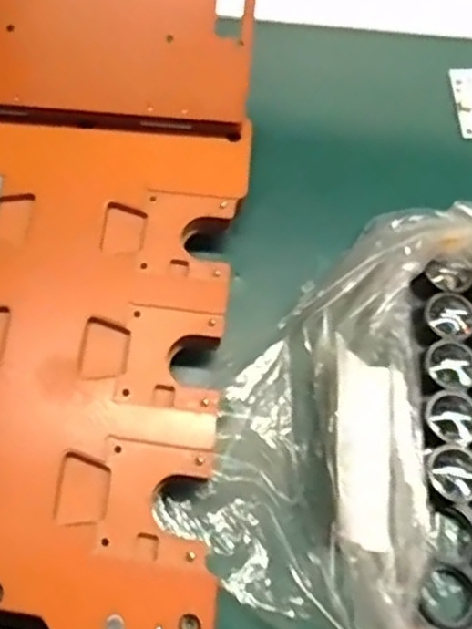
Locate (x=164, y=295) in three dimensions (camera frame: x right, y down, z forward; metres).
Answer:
(-0.034, -0.009, 0.320)

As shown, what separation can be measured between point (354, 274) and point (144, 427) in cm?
11.9

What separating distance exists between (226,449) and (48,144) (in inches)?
6.78

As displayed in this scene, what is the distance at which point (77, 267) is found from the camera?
320 mm

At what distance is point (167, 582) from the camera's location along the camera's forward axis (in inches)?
11.00

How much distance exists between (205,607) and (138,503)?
45 mm

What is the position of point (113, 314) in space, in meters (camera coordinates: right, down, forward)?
(-0.057, 0.000, 0.314)

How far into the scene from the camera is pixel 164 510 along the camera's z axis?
0.32 metres

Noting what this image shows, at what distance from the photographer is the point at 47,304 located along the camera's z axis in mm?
314

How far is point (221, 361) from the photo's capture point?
1.154 ft

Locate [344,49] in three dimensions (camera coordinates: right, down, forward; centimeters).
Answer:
(6.1, -15.2, 40.0)

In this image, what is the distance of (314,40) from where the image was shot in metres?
0.40

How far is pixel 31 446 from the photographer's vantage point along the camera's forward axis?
29.2 centimetres

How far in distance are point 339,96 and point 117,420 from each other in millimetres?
222

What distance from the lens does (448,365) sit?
13.49 inches

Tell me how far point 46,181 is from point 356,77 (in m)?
0.19

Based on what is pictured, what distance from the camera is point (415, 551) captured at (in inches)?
12.46

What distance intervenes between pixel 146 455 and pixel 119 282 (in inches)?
3.10
